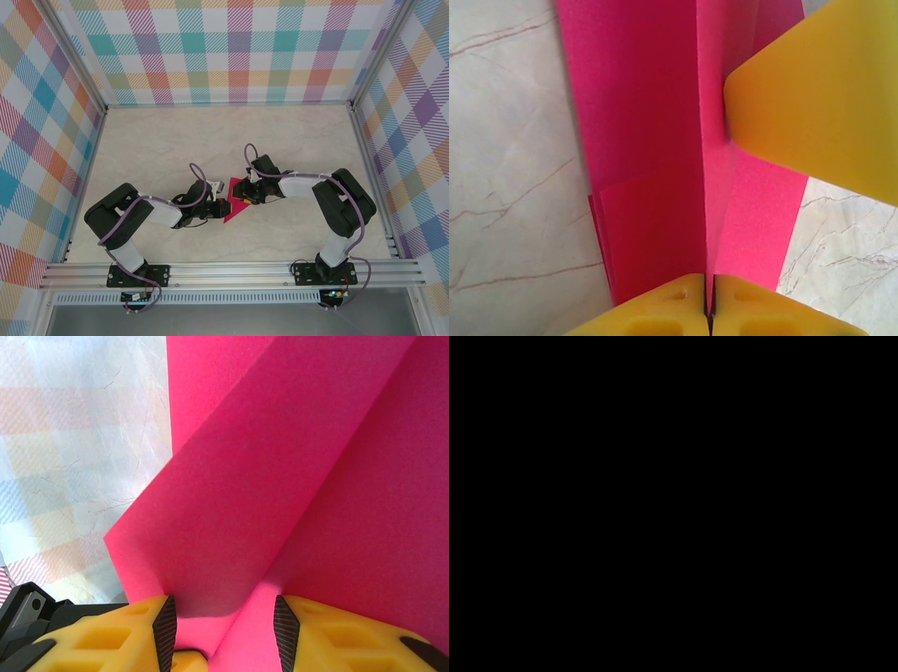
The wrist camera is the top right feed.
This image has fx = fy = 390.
Follow the gripper's pointing line: does it get within 2 centimeters of the pink paper near column 644, row 58? Answer: No
Along the gripper's forward direction, how far do the fingertips have left to the pink paper near column 644, row 58? Give it in centimetres. Answer: Roughly 2.4 centimeters ahead of the tips.
